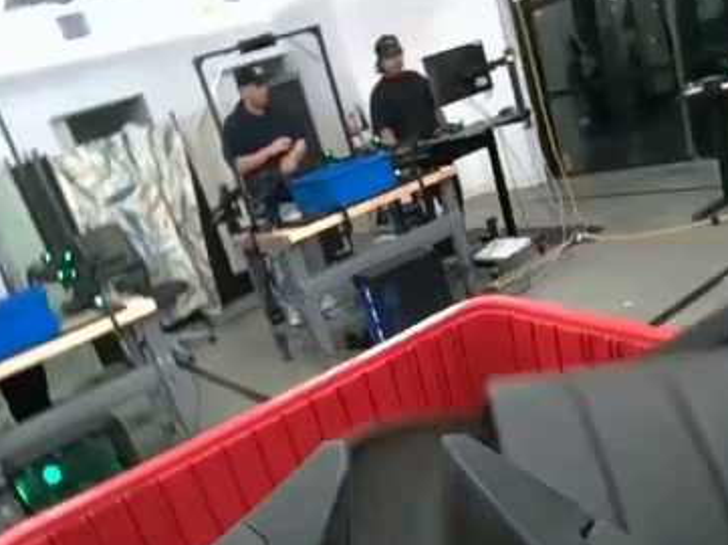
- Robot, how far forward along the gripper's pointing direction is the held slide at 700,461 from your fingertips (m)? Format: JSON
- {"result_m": 0.042}
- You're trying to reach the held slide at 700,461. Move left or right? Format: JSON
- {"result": "right"}
